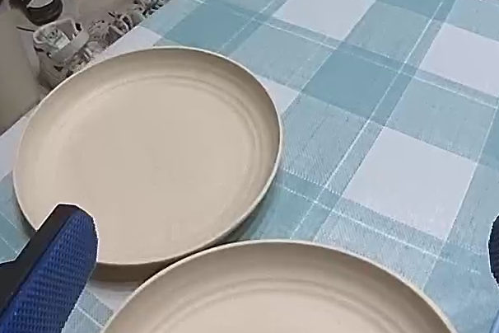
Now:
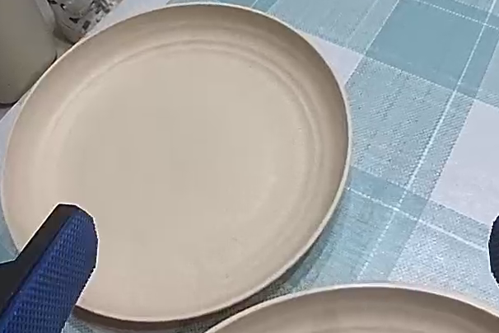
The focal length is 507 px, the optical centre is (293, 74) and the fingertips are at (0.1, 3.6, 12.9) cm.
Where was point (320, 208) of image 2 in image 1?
[254, 195]
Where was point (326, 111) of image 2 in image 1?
[266, 130]
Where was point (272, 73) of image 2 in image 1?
[227, 102]
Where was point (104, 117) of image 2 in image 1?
[95, 129]
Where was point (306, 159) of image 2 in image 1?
[249, 163]
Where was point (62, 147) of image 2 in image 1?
[61, 149]
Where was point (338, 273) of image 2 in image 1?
[268, 243]
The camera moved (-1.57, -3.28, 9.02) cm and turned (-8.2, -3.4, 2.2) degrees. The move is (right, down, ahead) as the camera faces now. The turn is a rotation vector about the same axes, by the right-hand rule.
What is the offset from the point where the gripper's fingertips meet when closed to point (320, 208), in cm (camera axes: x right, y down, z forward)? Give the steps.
Same point in image 1: (254, 195)
Lens distortion: small
With the camera's turn undone = (254, 195) rotated by (8.2, 3.4, -2.2) degrees = (288, 121)
Disparity in y = 121 − 208 = -87 px
Pixels from centre = 121 − 74 = 47 px
Depth = (focal length × move down − pixels from centre × move ahead) / disparity = (507 × (-3.28) − 47 × 9.02) / (-87) = (-1662.96 − 423.94) / (-87) = -2086.9 / (-87) = 24.0 cm
Right of the camera ≈ 1.3 cm
Down from the camera ≈ 6.5 cm
From the fingertips = (right, down, depth) − fingertips = (1.3, 6.5, 24.0) − (0.1, 3.6, 12.9) = (1.2, 2.9, 11.1) cm
Between the fingers? no
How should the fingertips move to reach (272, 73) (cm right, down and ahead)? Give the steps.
Same point in image 1: (227, 102)
Lens distortion: small
With the camera's turn undone = (227, 102) rotated by (8.2, 3.4, -2.2) degrees = (257, 31)
Disparity in y = 31 − 73 = -42 px
Pixels from centre = 31 − 74 = -43 px
Depth = (focal length × move down − pixels from centre × move ahead) / disparity = (507 × (-3.28) − (-43) × 9.02) / (-42) = (-1662.96 − (-387.86)) / (-42) = -1275.1 / (-42) = 30.4 cm
Right of the camera = (x − centre x) × depth / focal length = (272 − 293) × 30.4 / 507 = -1.3 cm
Down from the camera = (y − centre y) × depth / focal length = (73 − 74) × 30.4 / 507 = -0.1 cm
From the fingertips = (right, down, depth) − fingertips = (-1.3, -0.1, 30.4) − (0.1, 3.6, 12.9) = (-1.4, -3.7, 17.5) cm
Between the fingers? no
